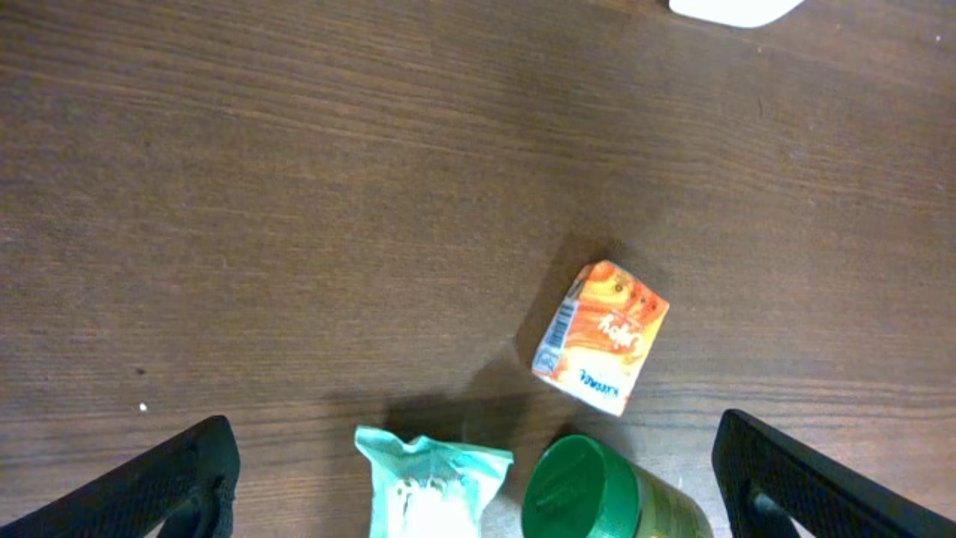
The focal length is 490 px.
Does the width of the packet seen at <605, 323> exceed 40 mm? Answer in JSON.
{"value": true}
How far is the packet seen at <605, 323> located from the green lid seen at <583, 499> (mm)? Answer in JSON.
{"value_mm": 93}
